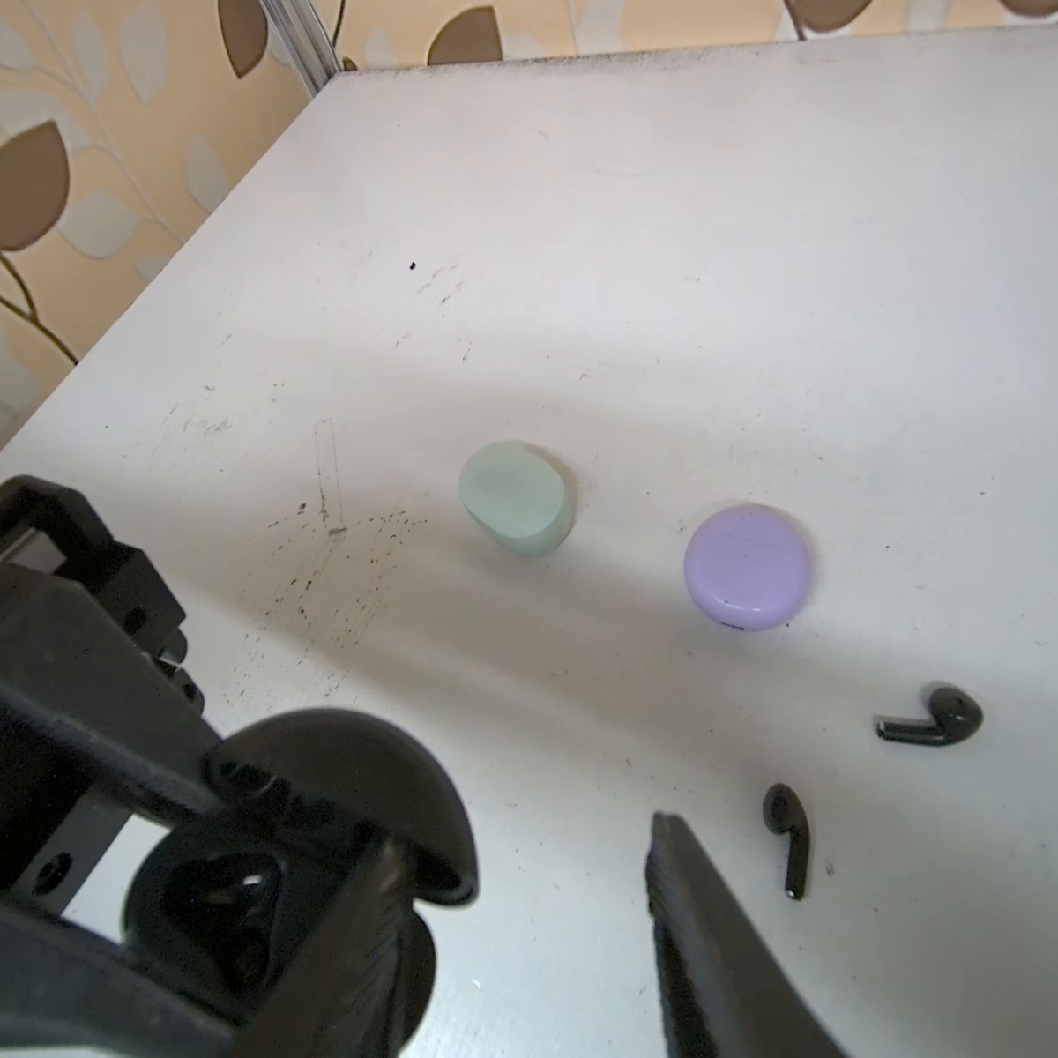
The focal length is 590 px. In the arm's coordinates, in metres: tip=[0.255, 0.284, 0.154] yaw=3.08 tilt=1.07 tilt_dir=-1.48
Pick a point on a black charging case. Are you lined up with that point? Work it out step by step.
Black charging case: pixel (343, 788)
Going straight down, the gripper lands at: (635, 895)
Offset right in the picture ≈ -0.026 m
Offset up in the picture ≈ 0.007 m
Picture right, in the arm's axes = (cos(yaw), sin(yaw)) = (cos(3.08), sin(3.08)) = (-0.998, 0.062)
Picture up, in the arm's axes = (-sin(yaw), cos(yaw)) = (-0.062, -0.998)
Move = offset right × picture right + offset up × picture up = -0.026 × (-0.998, 0.062) + 0.007 × (-0.062, -0.998) = (0.026, -0.009) m
Goal = tip + move = (0.255, 0.284) + (0.026, -0.009) = (0.281, 0.275) m
Distance to move = √(0.026² + (-0.009)²) = 0.028 m
Lined up (within 0.02 m)? 0.028 ≥ 0.02, so no
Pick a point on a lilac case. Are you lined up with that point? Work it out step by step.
Lilac case: pixel (748, 569)
Going straight down, the gripper lands at: (635, 895)
Offset right in the picture ≈ 0.058 m
Offset up in the picture ≈ 0.103 m
Picture right, in the arm's axes = (cos(yaw), sin(yaw)) = (cos(3.08), sin(3.08)) = (-0.998, 0.062)
Picture up, in the arm's axes = (-sin(yaw), cos(yaw)) = (-0.062, -0.998)
Move = offset right × picture right + offset up × picture up = 0.058 × (-0.998, 0.062) + 0.103 × (-0.062, -0.998) = (-0.064, -0.099) m
Goal = tip + move = (0.255, 0.284) + (-0.064, -0.099) = (0.191, 0.185) m
Distance to move = √((-0.064)² + (-0.099)²) = 0.118 m
Lined up (within 0.02 m)? 0.118 ≥ 0.02, so no
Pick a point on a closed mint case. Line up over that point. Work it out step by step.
Closed mint case: pixel (516, 510)
Going straight down, the gripper lands at: (635, 895)
Offset right in the picture ≈ -0.037 m
Offset up in the picture ≈ 0.142 m
Picture right, in the arm's axes = (cos(yaw), sin(yaw)) = (cos(3.08), sin(3.08)) = (-0.998, 0.062)
Picture up, in the arm's axes = (-sin(yaw), cos(yaw)) = (-0.062, -0.998)
Move = offset right × picture right + offset up × picture up = -0.037 × (-0.998, 0.062) + 0.142 × (-0.062, -0.998) = (0.028, -0.144) m
Goal = tip + move = (0.255, 0.284) + (0.028, -0.144) = (0.283, 0.140) m
Distance to move = √(0.028² + (-0.144)²) = 0.147 m
Lined up to begin with (within 0.02 m)? 0.147 ≥ 0.02, so no
